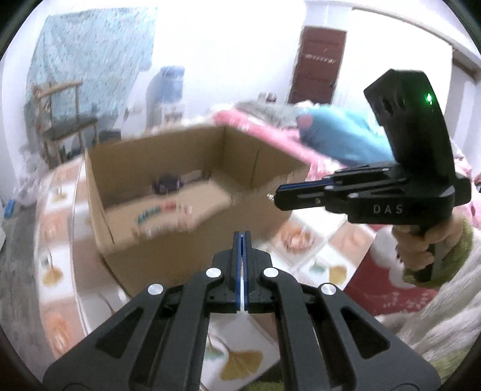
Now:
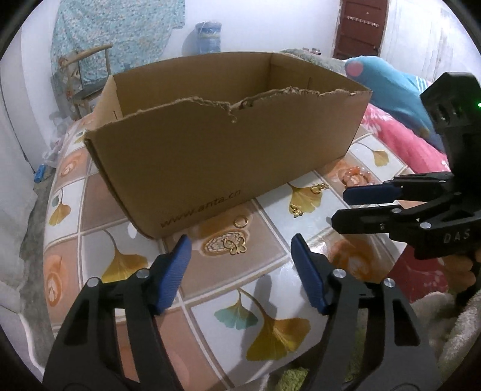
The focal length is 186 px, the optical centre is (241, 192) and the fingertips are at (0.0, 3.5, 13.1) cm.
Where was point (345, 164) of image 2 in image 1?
[289, 225]
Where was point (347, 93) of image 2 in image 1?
[285, 176]
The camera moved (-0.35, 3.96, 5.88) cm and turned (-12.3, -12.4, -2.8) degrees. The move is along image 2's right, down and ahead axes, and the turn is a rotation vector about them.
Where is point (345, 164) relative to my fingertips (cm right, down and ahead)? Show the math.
Same point in image 1: (289, 225)
Lens distortion: too large to triangulate
Estimated depth ~ 23.8 cm
Right of the camera ~ 15.2 cm
Down from the camera ~ -4.1 cm
From the fingertips = (right, down, depth) - fingertips = (15.2, -4.1, 23.8) - (0.0, 3.5, 13.1) = (15.2, -7.6, 10.7) cm
Is that point where the fingertips would close? no
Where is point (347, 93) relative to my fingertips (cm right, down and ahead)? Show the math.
Same point in image 1: (285, 176)
Lens distortion: too large to triangulate
Estimated depth ~ 14.3 cm
Right of the camera ~ 10.5 cm
Down from the camera ~ -9.8 cm
From the fingertips = (right, down, depth) - fingertips = (10.5, -9.8, 14.3) - (0.0, 3.5, 13.1) = (10.5, -13.3, 1.2) cm
Is that point where the fingertips would close? no
